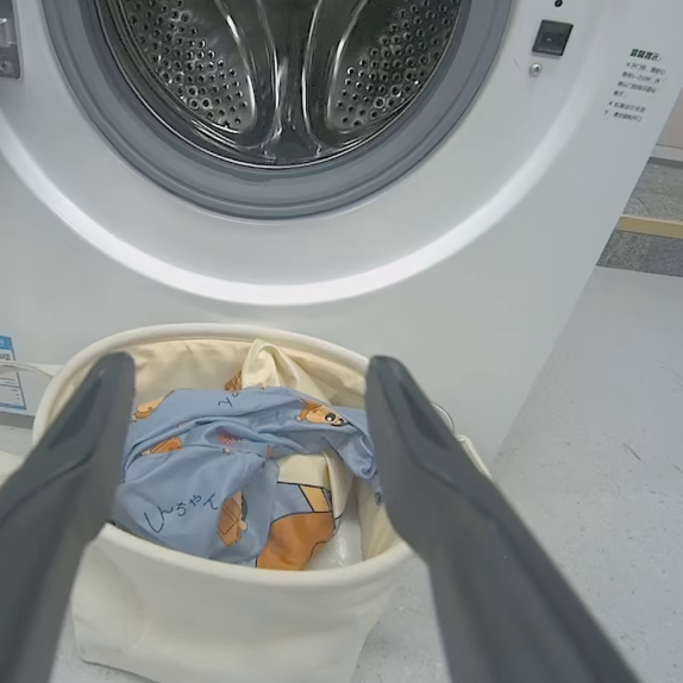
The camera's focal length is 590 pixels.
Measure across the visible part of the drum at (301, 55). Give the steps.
Real size: about 33.2 cm
Edges: (56, 55), (495, 55)
Size in pixels = 495 - 56 = 439 px
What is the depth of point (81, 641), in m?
0.480
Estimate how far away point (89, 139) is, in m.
0.498
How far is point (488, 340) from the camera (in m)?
0.556
